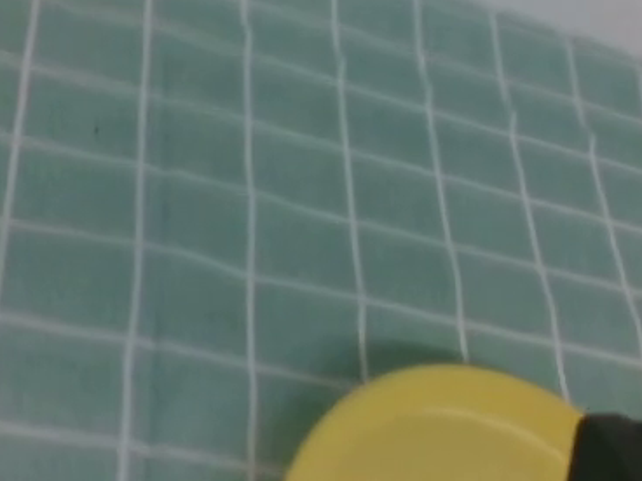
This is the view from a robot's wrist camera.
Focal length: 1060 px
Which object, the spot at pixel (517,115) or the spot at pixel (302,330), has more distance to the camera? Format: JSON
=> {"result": "spot at pixel (517,115)"}
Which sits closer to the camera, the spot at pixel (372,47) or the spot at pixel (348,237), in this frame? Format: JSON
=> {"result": "spot at pixel (348,237)"}
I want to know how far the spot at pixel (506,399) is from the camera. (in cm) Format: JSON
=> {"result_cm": 43.0}
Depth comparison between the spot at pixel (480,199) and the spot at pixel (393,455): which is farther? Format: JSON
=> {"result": "spot at pixel (480,199)"}
